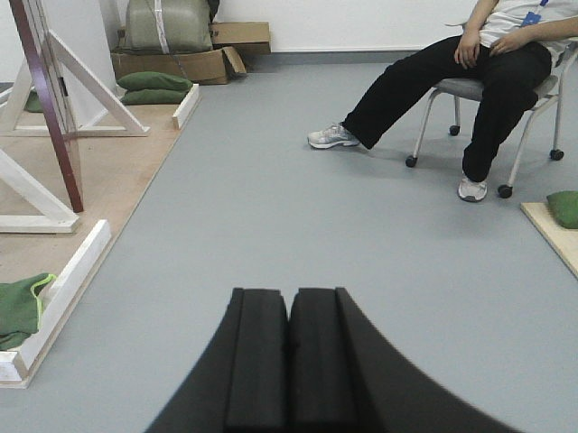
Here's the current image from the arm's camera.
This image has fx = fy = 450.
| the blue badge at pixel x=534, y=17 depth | 1845 mm |
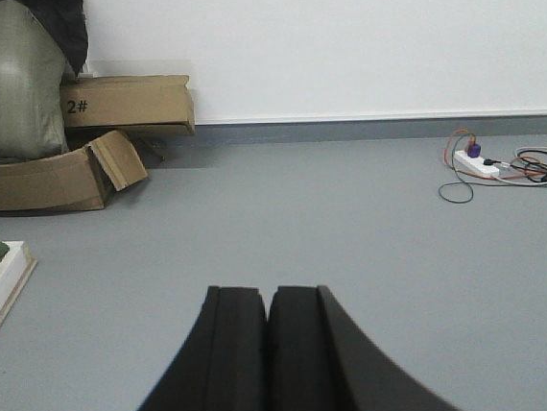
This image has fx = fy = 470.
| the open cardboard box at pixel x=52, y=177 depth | 1703 mm |
